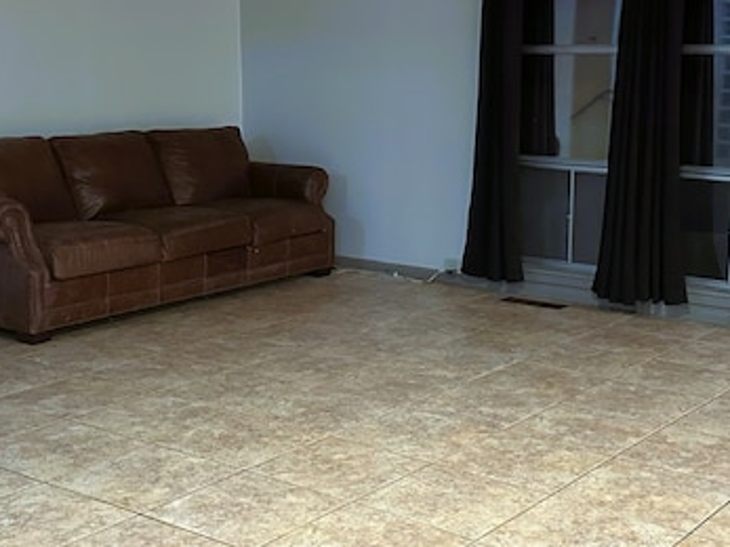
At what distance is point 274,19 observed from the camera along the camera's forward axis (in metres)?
7.07

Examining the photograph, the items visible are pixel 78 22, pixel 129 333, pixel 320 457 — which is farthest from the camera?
pixel 78 22

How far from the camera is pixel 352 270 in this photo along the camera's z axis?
687cm

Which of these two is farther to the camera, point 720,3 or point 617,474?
point 720,3

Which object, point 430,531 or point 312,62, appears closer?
point 430,531

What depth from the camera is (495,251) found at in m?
6.13

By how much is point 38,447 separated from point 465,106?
339 centimetres

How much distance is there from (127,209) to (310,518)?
10.7 feet

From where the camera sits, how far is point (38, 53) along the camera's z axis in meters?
6.06

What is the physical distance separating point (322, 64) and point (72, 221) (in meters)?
2.01

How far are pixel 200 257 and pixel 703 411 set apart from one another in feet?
8.80

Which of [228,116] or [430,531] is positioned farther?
[228,116]

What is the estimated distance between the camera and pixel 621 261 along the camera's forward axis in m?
5.66

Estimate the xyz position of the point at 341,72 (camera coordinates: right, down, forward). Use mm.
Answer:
(-141, -1226, 6790)

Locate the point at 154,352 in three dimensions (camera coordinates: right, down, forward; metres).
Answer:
(-0.93, 0.35, 4.95)

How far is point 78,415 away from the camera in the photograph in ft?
13.4

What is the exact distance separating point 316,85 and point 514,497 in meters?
4.11

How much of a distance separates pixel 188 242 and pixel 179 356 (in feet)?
2.92

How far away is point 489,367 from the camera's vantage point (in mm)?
4740

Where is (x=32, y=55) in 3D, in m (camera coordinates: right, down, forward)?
(-1.80, -1.18, 6.03)

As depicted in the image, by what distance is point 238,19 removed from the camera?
23.7ft

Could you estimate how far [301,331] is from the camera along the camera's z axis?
17.5 feet

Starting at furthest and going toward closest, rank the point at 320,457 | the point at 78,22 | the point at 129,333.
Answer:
the point at 78,22 > the point at 129,333 > the point at 320,457
